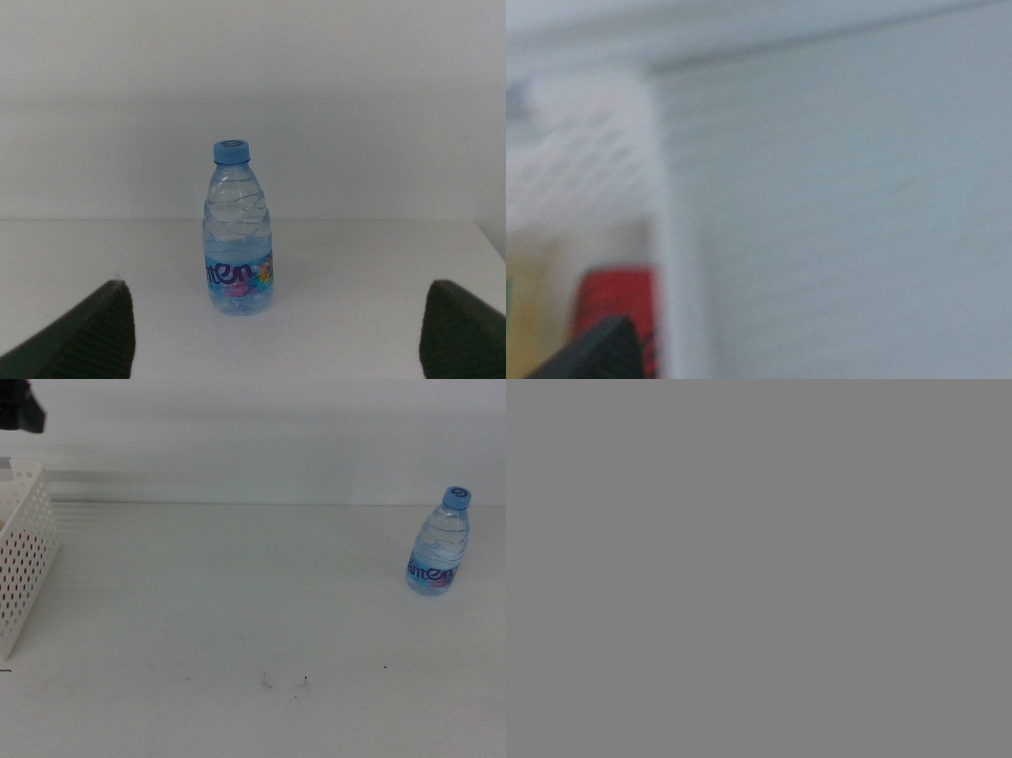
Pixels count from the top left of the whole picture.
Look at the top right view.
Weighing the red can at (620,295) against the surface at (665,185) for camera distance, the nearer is the surface at (665,185).
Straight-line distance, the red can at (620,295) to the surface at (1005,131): 9.9 in.
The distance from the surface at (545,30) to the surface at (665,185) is 7.7 in.
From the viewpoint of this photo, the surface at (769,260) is 17.6 in away.
